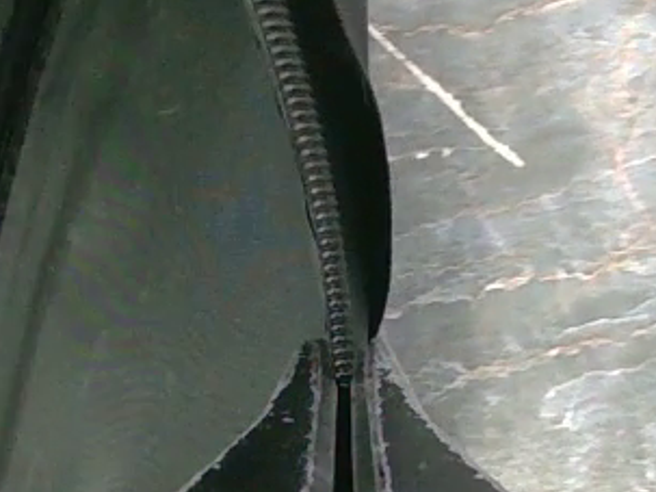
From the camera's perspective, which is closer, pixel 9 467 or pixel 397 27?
pixel 9 467

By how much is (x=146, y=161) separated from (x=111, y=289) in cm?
3.6

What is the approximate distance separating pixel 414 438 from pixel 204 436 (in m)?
0.153

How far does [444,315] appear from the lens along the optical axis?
0.833 ft

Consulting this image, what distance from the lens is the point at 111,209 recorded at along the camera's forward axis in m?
0.257

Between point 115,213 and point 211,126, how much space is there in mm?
35

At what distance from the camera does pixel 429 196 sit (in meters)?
0.260

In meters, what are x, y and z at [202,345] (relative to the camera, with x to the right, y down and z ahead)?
(-0.033, 0.026, 0.247)

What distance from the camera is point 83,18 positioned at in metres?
0.261

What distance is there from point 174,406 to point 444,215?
89 mm

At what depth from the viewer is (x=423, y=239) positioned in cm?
25.8

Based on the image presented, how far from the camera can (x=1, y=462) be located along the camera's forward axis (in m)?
0.250

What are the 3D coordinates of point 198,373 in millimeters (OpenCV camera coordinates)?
(-34, 33, 246)

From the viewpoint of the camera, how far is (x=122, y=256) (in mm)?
255

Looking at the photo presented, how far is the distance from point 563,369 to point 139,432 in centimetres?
11.4

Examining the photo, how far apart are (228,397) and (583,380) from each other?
0.309 feet

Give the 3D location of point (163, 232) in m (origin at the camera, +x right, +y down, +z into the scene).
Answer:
(-0.044, -0.003, 0.254)

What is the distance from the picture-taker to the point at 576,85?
10.36 inches

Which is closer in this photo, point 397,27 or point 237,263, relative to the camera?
point 237,263

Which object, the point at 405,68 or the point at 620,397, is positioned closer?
the point at 620,397

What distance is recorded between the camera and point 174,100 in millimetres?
257
